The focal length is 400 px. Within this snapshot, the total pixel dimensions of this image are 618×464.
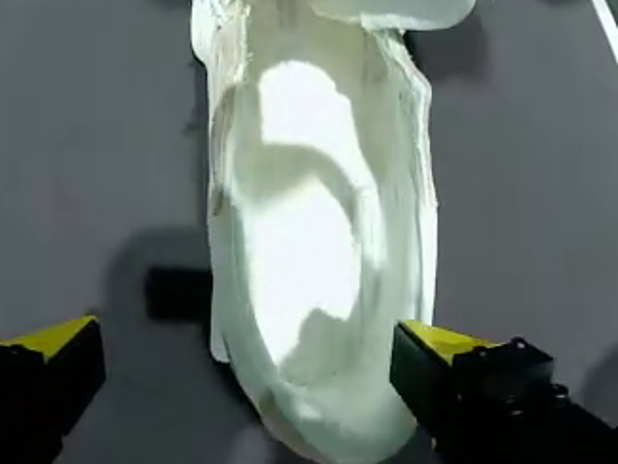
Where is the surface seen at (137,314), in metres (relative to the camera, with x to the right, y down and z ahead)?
(-0.092, 0.047, 0.203)

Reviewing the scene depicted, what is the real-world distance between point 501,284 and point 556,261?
0.05 m

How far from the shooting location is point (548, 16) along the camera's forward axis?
0.838ft

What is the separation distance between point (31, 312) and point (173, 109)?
148mm

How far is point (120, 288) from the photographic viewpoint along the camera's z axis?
0.662 feet

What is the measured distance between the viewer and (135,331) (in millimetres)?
203

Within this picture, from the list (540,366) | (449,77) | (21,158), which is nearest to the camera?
(540,366)

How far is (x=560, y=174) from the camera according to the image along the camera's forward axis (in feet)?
0.82

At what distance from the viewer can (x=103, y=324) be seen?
0.20 meters

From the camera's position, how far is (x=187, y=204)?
20.8cm

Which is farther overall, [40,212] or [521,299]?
[521,299]

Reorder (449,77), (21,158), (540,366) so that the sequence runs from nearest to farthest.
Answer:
(540,366) < (21,158) < (449,77)

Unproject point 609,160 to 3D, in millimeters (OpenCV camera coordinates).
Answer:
(252, -48, 263)

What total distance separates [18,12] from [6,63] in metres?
0.04

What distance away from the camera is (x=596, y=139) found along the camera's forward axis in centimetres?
26.0

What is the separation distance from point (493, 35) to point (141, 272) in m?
0.28

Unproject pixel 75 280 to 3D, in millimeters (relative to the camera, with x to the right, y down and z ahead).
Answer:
(-129, 31, 197)

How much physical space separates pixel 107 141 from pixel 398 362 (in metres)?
0.19

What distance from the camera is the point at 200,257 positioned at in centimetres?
20.9

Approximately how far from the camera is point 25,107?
0.623 feet

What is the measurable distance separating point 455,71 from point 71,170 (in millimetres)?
244

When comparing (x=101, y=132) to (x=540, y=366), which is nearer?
(x=540, y=366)

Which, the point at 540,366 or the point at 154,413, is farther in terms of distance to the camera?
the point at 154,413
